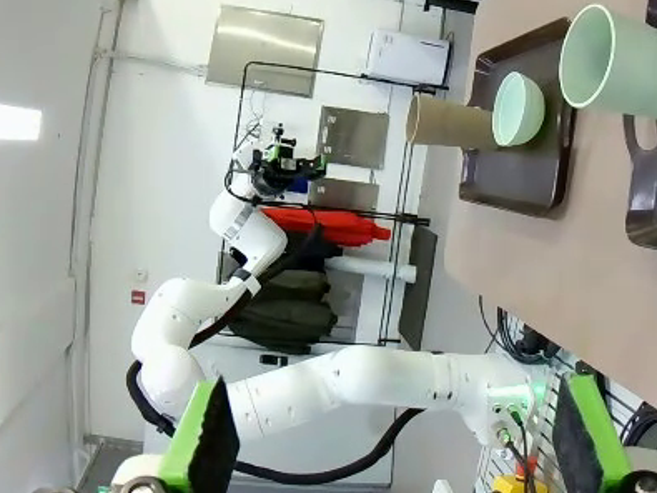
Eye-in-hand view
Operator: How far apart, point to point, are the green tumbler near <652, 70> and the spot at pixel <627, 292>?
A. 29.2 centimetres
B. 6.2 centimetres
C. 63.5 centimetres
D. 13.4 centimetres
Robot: A
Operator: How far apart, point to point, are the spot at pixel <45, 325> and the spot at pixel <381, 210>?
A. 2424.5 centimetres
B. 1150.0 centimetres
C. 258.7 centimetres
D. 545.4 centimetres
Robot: C
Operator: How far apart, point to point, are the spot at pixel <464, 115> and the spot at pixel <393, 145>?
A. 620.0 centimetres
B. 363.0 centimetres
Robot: B
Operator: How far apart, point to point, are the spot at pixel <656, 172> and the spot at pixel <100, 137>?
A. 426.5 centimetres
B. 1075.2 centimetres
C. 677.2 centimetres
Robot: A
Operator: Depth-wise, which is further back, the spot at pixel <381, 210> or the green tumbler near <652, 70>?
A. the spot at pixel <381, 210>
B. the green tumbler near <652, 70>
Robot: A
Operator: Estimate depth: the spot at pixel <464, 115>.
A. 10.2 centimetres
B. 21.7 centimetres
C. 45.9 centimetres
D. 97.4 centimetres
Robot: D
